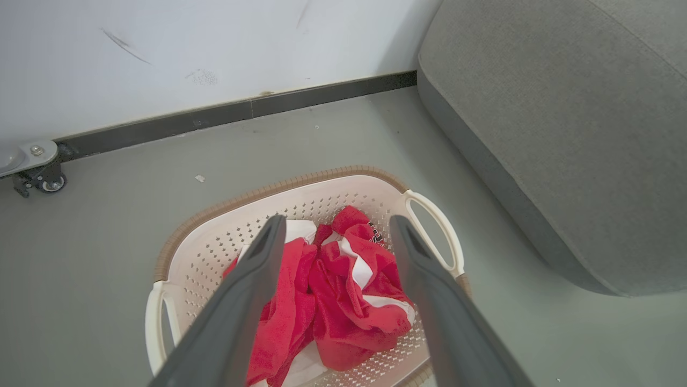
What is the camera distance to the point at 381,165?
0.560 metres

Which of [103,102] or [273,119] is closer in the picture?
[103,102]

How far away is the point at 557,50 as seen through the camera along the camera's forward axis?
34.1 cm

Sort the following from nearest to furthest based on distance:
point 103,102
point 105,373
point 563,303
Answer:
1. point 105,373
2. point 103,102
3. point 563,303

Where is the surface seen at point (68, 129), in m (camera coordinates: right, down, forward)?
(-0.445, -0.094, 0.404)

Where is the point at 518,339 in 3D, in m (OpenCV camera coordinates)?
(0.292, 0.254, 0.425)

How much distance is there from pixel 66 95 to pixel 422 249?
53.5 centimetres

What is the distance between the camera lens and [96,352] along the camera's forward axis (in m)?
0.317

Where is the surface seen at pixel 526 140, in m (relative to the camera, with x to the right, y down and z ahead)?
(0.287, -0.074, 0.404)

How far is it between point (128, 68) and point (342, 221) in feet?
1.285

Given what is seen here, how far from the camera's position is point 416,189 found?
1.783 feet

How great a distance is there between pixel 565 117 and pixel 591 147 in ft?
0.166

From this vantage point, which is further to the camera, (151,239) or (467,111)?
(467,111)

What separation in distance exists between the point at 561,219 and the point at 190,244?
511mm

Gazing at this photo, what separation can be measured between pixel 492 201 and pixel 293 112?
0.479 meters

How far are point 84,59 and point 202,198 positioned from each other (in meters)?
0.249

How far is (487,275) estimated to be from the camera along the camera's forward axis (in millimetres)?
476

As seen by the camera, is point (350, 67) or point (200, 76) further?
point (350, 67)

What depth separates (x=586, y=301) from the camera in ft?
1.589

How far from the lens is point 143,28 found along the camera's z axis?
342mm

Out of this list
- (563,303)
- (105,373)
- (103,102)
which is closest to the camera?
(105,373)

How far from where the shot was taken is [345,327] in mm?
292

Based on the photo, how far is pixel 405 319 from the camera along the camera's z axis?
0.296 metres
